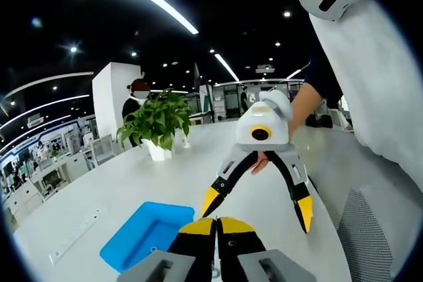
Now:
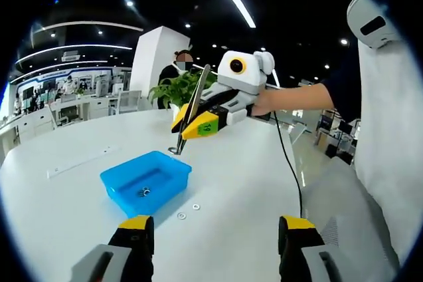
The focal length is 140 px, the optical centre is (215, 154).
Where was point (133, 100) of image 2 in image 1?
[107, 145]
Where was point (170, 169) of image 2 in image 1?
[170, 217]
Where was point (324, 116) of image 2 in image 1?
[290, 91]
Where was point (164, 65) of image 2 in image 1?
[123, 101]
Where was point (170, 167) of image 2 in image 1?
[169, 214]
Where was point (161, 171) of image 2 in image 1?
[162, 222]
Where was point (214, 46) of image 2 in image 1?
[165, 65]
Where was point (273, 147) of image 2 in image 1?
hidden
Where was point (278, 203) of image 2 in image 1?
hidden
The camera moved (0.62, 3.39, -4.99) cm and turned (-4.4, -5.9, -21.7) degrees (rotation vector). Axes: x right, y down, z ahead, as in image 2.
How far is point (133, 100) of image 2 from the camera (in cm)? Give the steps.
Match in image 1: (107, 145)
Lens distortion: too large to triangulate
Depth ≈ 211.0 cm
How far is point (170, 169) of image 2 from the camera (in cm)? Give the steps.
Match in image 1: (170, 217)
Lens distortion: too large to triangulate
Depth ≈ 32.9 cm
